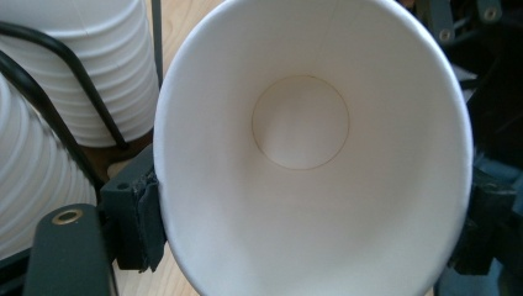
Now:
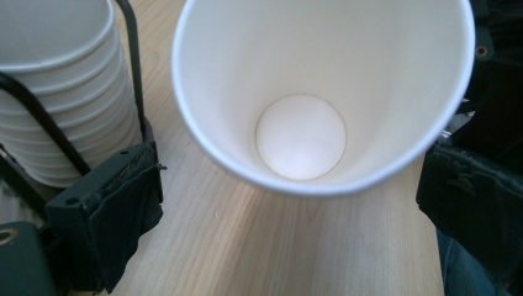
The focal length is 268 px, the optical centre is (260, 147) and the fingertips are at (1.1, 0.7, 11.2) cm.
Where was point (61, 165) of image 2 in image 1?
[94, 125]
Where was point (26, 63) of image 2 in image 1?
[73, 29]
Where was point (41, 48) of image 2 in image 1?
[85, 16]
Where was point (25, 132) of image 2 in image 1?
[67, 94]
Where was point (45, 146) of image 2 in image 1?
[83, 107]
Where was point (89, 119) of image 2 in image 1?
[121, 82]
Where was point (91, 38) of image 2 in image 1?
[125, 8]
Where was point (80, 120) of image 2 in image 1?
[114, 83]
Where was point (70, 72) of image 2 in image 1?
[108, 38]
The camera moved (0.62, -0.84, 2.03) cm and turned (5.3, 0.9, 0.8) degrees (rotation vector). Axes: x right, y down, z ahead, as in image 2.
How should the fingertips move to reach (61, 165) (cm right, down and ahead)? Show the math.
Same point in image 1: (94, 125)
Lens distortion: small, but the parallax is too slight for a reliable depth
Depth by eye ≈ 17.5 cm
Right of the camera ≈ -13.2 cm
Down from the camera ≈ 1.2 cm
From the fingertips = (right, down, depth) − fingertips = (-13.2, 1.2, 17.5) − (1.1, 0.7, 11.2) = (-14.3, 0.5, 6.3) cm
Is that point where the fingertips would close? no
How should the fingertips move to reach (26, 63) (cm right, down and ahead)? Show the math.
Same point in image 1: (73, 29)
Lens distortion: small
Corrected for the turn = (73, 29) rotated by (-5.3, -0.9, -0.8) degrees = (72, 59)
Shift in x = 72 − 26 = 46 px
Pixels from centre = 72 − 260 = -188 px
Depth = (focal length × move right − pixels from centre × move ahead) / shift = (268 × 0.62 − (-188) × 2.03) / 46 = (166.16 − (-381.64)) / 46 = 547.8 / 46 = 11.9 cm
Right of the camera = (x − centre x) × depth / focal length = (26 − 260) × 11.9 / 268 = -10.4 cm
Down from the camera = (y − centre y) × depth / focal length = (63 − 147) × 11.9 / 268 = -3.7 cm
From the fingertips = (right, down, depth) − fingertips = (-10.4, -3.7, 11.9) − (1.1, 0.7, 11.2) = (-11.5, -4.4, 0.7) cm
Is that point where the fingertips would close? no
